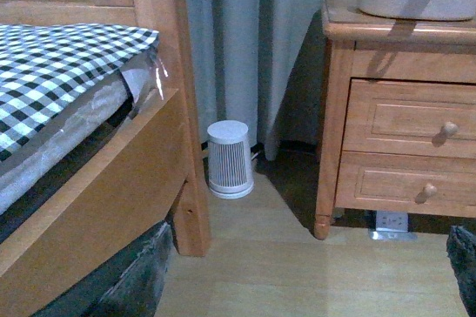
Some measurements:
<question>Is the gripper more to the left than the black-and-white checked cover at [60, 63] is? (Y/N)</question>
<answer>N.</answer>
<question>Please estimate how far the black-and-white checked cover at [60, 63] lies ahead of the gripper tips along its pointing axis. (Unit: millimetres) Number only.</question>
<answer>269</answer>
